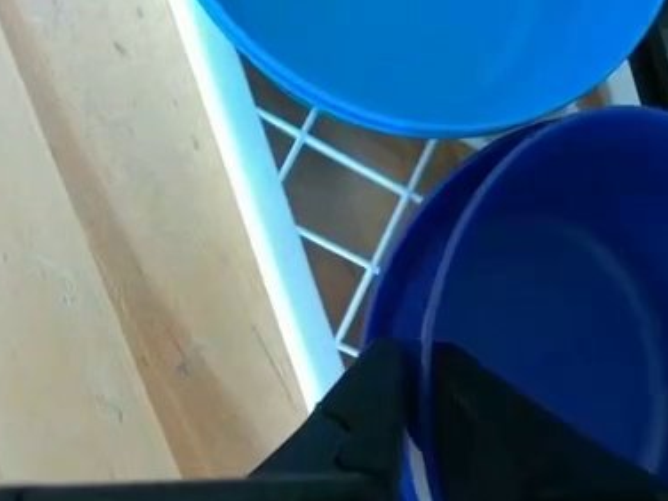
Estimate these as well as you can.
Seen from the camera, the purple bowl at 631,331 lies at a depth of 5.8 in.
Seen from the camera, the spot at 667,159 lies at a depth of 5.0 in.
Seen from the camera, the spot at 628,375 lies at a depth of 5.8 in.
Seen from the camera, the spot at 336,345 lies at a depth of 6.6 in.
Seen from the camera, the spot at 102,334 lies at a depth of 6.7 in.
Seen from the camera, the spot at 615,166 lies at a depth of 5.1 in.
